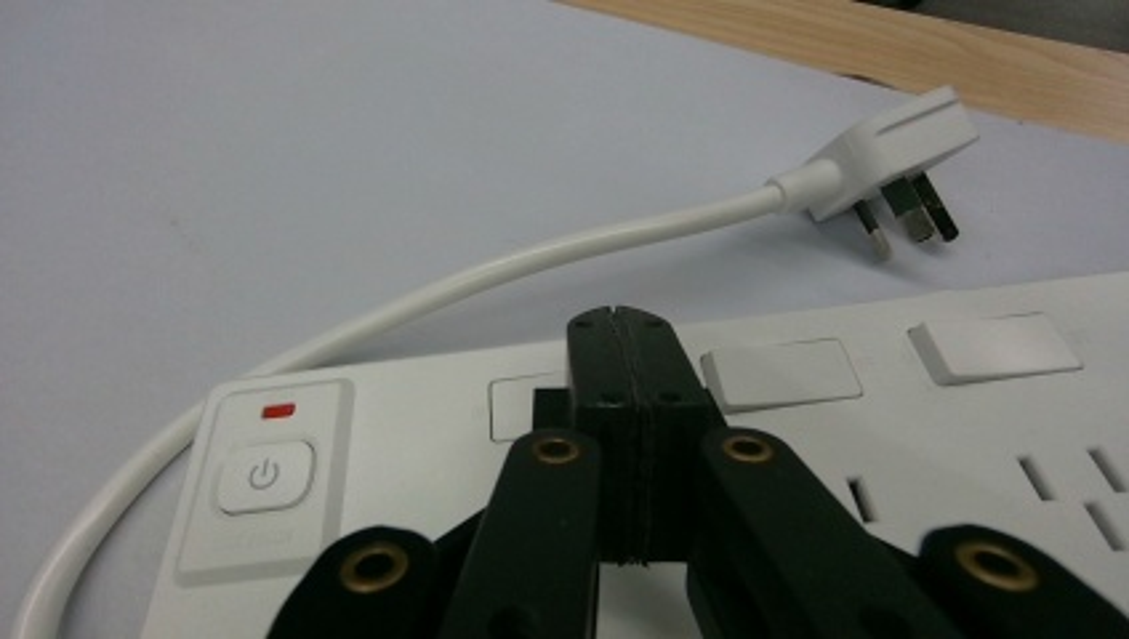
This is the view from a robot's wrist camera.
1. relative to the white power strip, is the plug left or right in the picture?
right
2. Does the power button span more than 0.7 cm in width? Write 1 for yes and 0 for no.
1
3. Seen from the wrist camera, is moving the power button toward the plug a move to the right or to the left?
right
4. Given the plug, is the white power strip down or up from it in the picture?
down
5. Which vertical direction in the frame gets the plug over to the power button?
down
